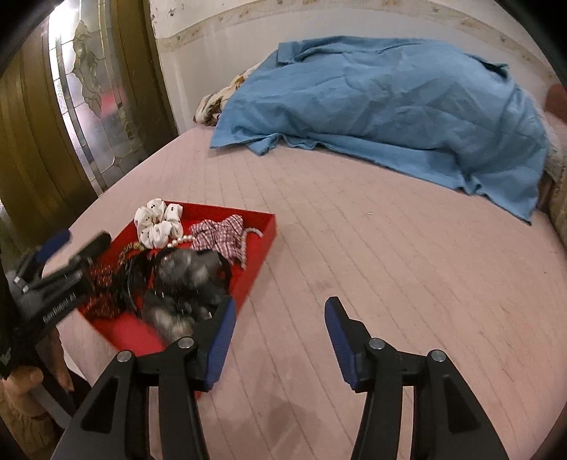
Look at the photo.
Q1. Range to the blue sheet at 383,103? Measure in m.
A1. ~0.38 meters

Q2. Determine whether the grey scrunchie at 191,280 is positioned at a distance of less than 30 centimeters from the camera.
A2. yes

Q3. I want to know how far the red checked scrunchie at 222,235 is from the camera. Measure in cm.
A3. ~26 centimeters

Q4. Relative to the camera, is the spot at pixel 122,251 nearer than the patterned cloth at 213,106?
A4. yes

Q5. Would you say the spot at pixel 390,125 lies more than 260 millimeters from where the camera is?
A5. yes

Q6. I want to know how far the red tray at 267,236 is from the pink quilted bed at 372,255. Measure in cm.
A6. ~14 centimeters

